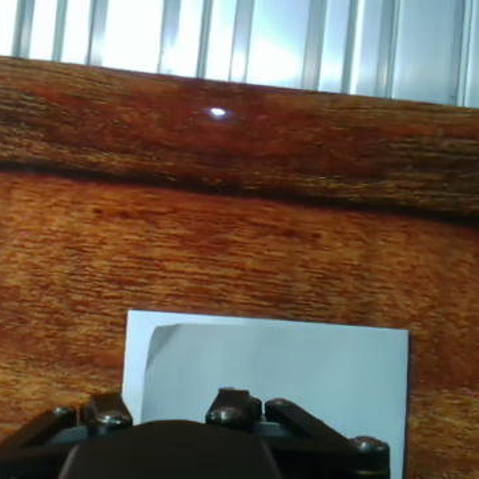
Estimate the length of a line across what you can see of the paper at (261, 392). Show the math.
True span ~ 14.9 cm
Opposite edges: (124, 382), (404, 404)
Span in pixels = sqrt((404 - 124)**2 + (404 - 382)**2) = 281 px
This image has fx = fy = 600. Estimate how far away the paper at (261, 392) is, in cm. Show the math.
Depth = focal length * true span / span in pixels = 600 * 14.9 / 281 = 31.8 cm
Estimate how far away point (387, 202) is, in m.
0.33
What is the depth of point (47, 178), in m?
0.33
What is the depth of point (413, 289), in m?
0.32
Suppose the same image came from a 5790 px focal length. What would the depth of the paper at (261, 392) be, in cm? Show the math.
Depth = focal length * true span / span in pixels = 5790 * 14.9 / 281 = 307.0 cm
